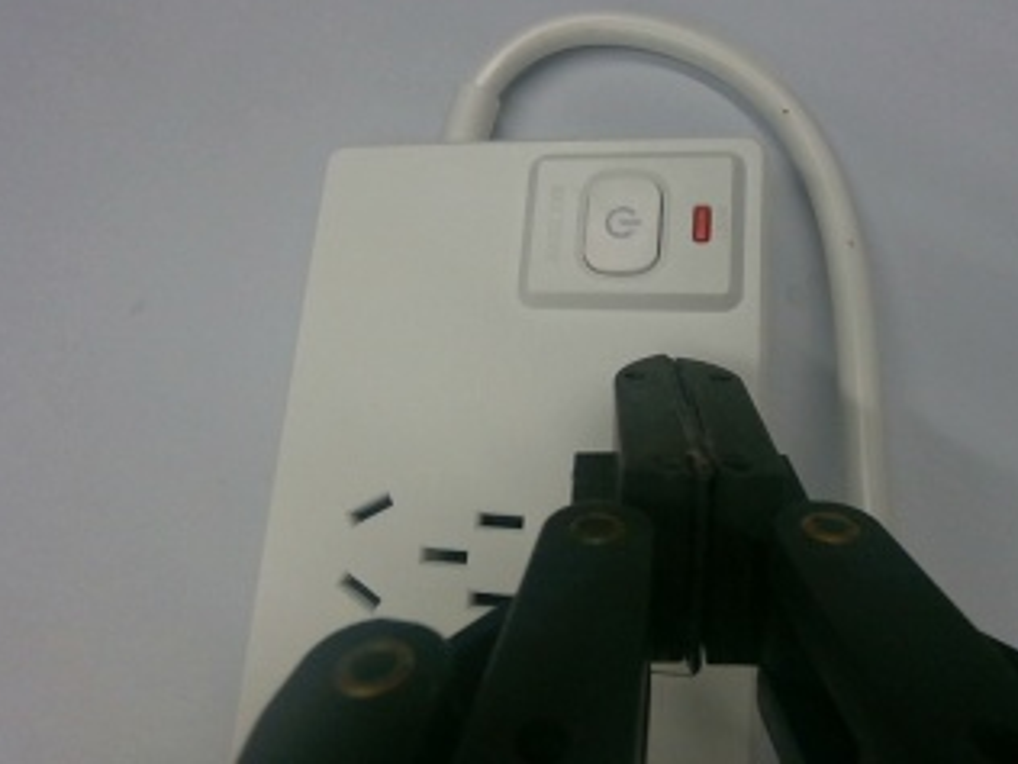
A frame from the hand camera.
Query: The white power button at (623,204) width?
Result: 1.3 cm
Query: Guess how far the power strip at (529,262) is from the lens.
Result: 12.4 cm
